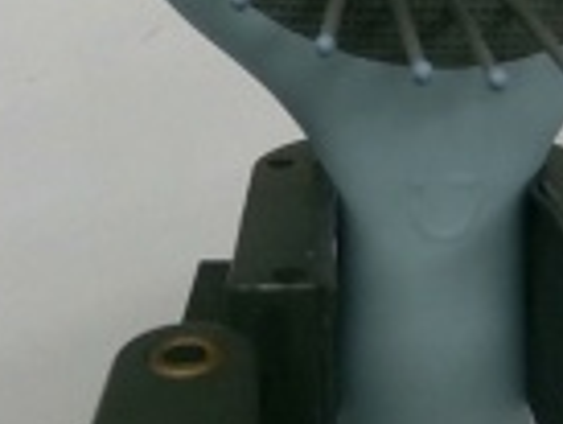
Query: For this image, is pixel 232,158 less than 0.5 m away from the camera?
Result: yes
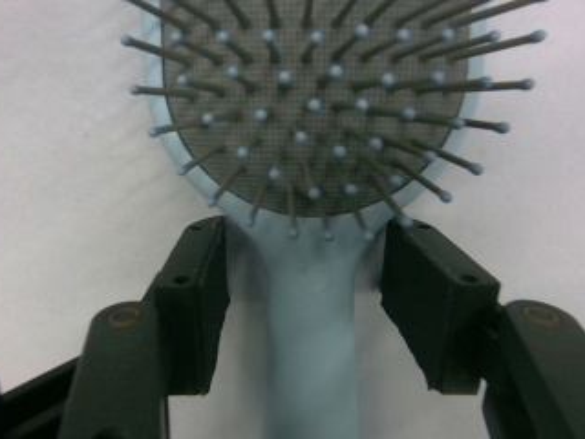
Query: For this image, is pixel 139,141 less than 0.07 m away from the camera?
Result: no
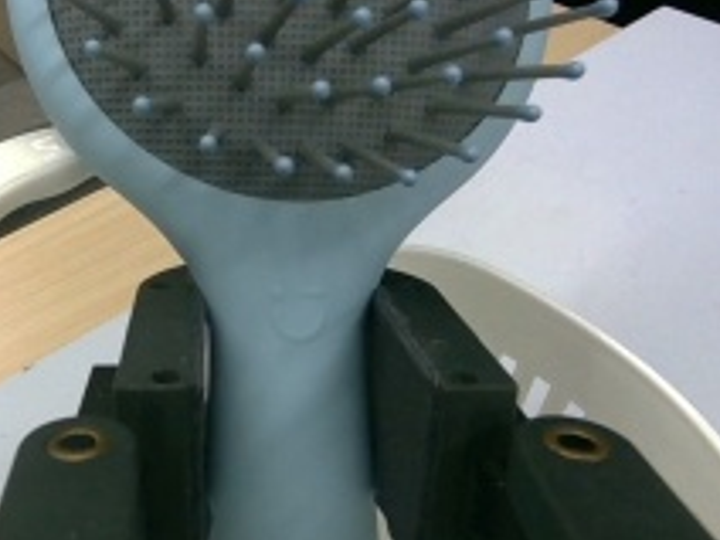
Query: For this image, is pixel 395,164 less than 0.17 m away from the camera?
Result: yes
